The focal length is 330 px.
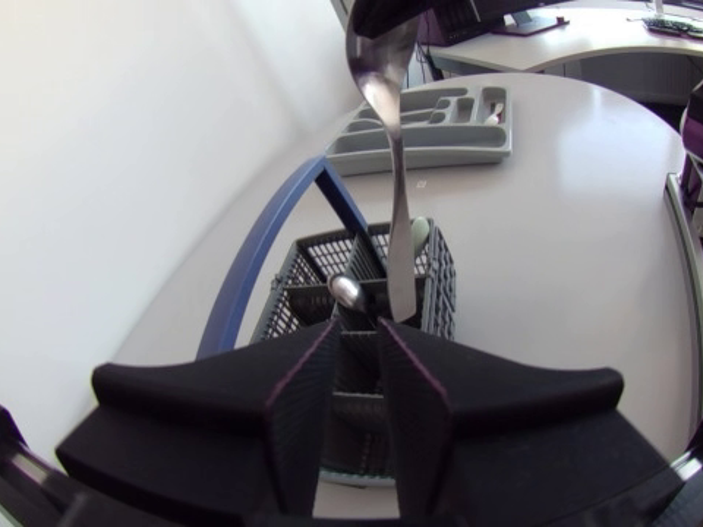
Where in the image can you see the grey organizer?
(412, 147)

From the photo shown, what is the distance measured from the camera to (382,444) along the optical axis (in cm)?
27.6

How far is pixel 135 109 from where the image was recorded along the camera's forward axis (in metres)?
0.551

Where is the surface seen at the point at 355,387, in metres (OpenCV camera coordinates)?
(0.003, 0.107, 0.273)

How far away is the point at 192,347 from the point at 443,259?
41.4 centimetres

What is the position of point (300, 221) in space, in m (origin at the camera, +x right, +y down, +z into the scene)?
(-0.093, -0.076, 0.599)

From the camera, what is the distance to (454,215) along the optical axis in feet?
1.474

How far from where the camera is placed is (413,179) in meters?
0.546

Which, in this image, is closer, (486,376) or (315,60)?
(486,376)

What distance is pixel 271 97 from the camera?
862 mm

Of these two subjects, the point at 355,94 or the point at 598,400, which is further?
the point at 355,94

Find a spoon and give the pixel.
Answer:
(400, 234)

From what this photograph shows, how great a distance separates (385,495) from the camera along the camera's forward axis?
246 millimetres

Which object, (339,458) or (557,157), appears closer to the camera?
(339,458)

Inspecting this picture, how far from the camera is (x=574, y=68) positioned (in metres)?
1.458

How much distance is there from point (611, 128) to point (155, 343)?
927 millimetres

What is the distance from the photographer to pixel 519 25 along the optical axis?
0.999 meters

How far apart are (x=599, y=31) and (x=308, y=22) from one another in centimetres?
112.6

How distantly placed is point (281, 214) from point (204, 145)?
65.5 centimetres
